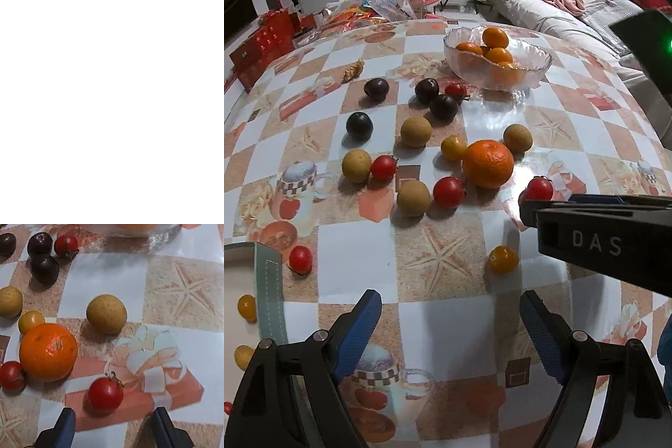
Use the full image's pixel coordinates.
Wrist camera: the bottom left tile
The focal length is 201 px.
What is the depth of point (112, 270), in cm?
15.0
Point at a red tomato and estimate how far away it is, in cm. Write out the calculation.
Pixel: (105, 394)
Edge pixels: (88, 402), (123, 387)
Span in pixels = sqrt((123 - 88)^2 + (402 - 387)^2) = 38 px
Real span ≈ 2.4 cm
Distance = focal length * real span / span in pixels = 201 * 2.4 / 38 = 12.7 cm
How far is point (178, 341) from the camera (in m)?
0.132
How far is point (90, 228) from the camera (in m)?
0.137
